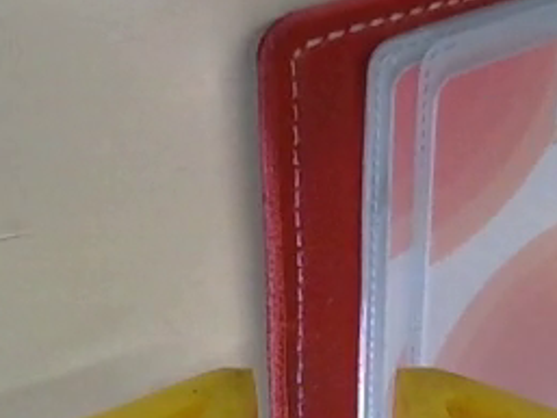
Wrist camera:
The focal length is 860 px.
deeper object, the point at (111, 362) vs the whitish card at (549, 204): The whitish card at (549, 204)
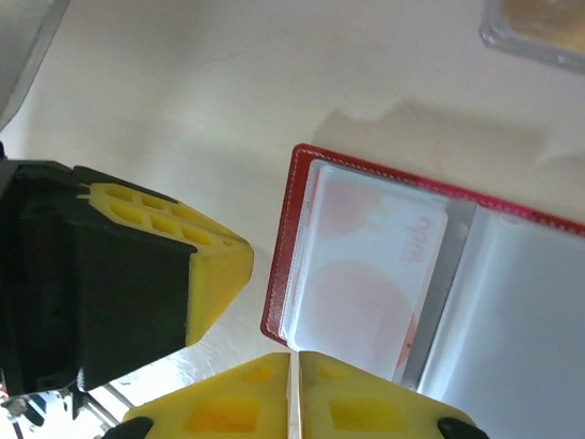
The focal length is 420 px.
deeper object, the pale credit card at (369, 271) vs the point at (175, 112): The point at (175, 112)
